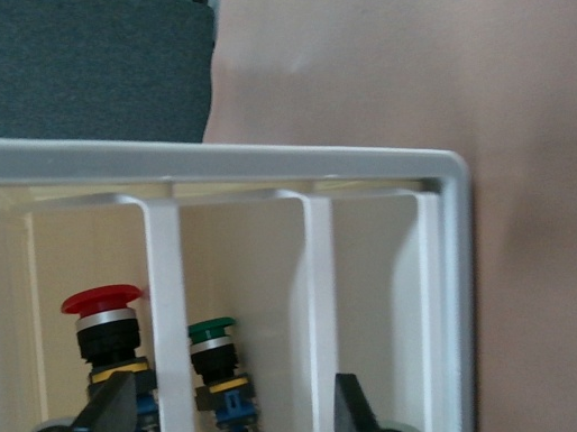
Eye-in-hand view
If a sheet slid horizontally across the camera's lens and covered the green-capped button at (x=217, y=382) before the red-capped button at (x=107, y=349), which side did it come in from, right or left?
right

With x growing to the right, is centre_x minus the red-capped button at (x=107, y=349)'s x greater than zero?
yes

